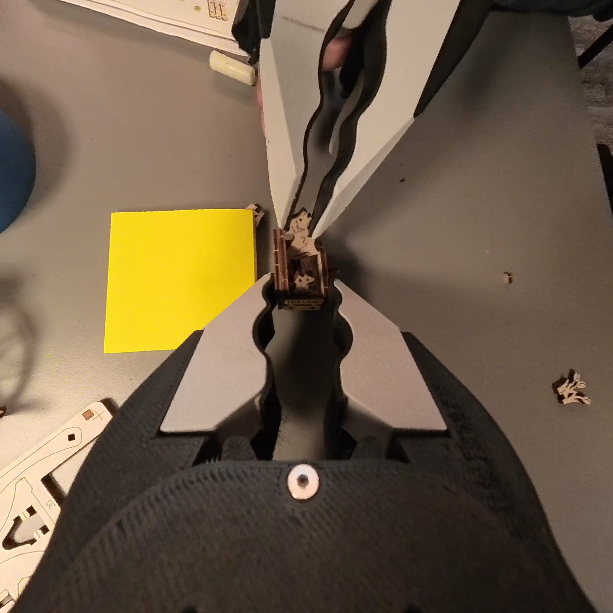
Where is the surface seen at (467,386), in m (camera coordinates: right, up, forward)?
(0.098, -0.049, 0.157)

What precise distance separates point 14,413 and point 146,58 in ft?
0.72

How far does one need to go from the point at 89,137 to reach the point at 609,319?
0.35 m

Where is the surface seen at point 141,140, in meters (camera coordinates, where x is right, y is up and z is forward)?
(-0.101, 0.102, 0.157)

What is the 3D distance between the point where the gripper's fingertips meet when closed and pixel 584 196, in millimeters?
215

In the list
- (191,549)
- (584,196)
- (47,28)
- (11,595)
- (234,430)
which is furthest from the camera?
(584,196)

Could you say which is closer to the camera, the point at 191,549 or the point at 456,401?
the point at 191,549

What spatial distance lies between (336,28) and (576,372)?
0.23 metres

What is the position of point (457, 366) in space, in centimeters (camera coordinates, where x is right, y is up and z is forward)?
(9.3, -3.7, 15.8)

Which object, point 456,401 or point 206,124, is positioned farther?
point 206,124

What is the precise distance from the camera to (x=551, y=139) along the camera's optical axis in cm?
19.1

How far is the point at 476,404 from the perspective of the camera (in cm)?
6.9

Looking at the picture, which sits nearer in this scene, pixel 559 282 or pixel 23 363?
pixel 23 363

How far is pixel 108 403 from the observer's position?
5.28 inches

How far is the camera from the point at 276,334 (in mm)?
149

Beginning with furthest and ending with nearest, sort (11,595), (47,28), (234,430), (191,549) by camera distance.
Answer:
(47,28) → (11,595) → (234,430) → (191,549)

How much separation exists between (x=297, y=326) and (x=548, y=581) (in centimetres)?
12.3

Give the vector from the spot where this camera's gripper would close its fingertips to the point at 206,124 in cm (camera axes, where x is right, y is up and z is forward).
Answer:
(-6.4, 10.0, 1.1)

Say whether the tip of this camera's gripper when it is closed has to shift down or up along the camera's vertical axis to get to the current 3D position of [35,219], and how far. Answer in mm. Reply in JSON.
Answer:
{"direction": "up", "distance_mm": 34}

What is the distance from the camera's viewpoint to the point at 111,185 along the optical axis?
5.95 inches

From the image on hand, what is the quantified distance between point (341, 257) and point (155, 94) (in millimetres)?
156

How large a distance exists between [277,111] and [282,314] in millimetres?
95

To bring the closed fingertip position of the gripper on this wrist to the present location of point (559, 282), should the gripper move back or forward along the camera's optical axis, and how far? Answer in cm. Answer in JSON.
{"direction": "forward", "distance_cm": 2.2}

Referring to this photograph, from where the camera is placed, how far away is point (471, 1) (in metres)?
0.10

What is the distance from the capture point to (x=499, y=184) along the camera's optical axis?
0.594ft

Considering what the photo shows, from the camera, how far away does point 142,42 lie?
16.6 centimetres

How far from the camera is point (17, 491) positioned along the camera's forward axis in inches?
4.78
